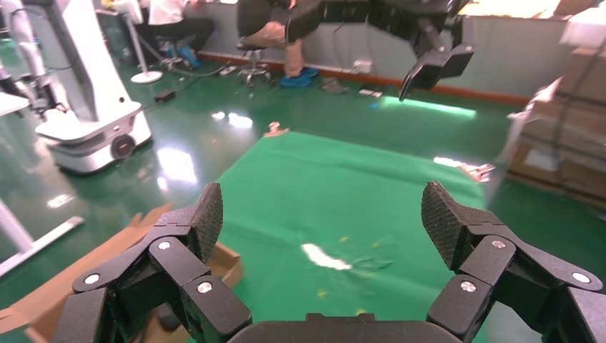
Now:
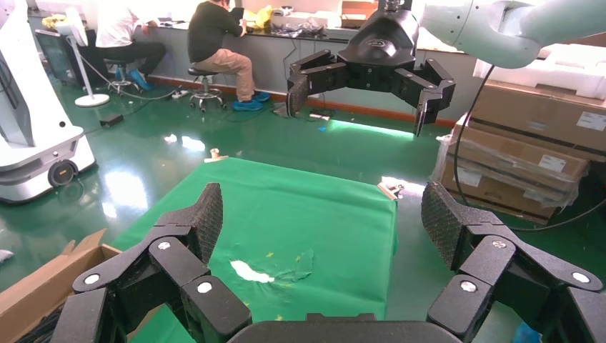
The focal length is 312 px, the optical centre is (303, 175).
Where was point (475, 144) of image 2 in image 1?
[559, 123]
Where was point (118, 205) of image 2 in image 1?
[170, 180]
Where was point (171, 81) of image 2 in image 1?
[220, 58]
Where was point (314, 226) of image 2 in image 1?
[390, 209]
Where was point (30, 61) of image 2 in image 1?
[93, 38]
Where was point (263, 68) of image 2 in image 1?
[312, 42]
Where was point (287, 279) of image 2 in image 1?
[366, 268]
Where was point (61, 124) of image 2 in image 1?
[121, 100]
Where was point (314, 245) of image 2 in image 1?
[392, 230]
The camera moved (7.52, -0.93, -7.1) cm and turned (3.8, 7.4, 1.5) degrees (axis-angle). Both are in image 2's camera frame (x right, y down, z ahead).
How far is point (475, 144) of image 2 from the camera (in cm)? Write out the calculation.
Same point in image 1: (559, 123)
Lens distortion: small
Without the rotation = (559, 123) rotated by (-3.8, -7.4, -1.5) degrees = (495, 142)
Parallax in x = 495 - 475 = 20 px
Pixels from centre = 495 - 303 = 192 px
Depth = (focal length * move right - pixels from centre * move ahead) / parallax = (312 * 7.52 - 192 * (-7.1)) / 20 = (2346.24 - (-1363.2)) / 20 = 3709.44 / 20 = 185.5 cm
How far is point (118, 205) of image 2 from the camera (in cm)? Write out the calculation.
Same point in image 1: (170, 180)
Lens distortion: small
Without the rotation = (170, 180) rotated by (-3.8, -7.4, -1.5) degrees = (119, 206)
Parallax in x = 119 - 118 = 1 px, too small to triangulate
Depth ~ 197.7 cm
